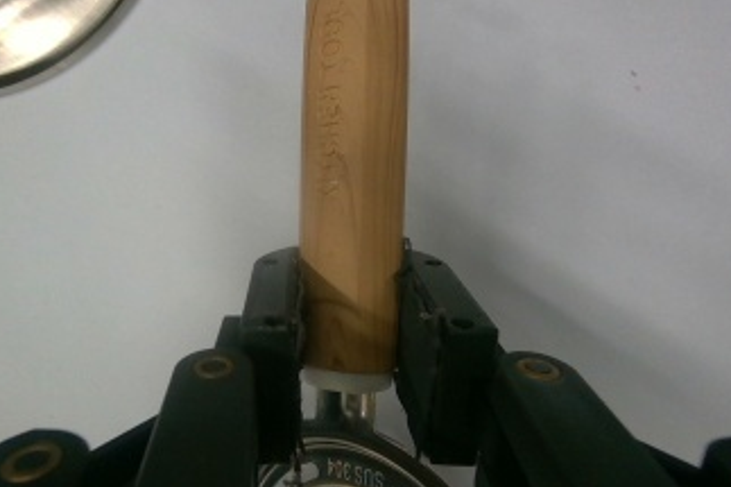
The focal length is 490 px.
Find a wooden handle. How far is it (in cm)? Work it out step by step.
Pixel: (356, 26)
Edges: (301, 183), (402, 186)
Span in the image = √((402 − 301)² + (186 − 183)²) = 101 px
True span ≈ 2.0 cm
Distance = focal length × true span / span in the image = 490 × 2.0 / 101 = 9.7 cm
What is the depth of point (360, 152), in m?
0.092
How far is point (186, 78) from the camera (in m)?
0.185
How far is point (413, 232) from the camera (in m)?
0.160
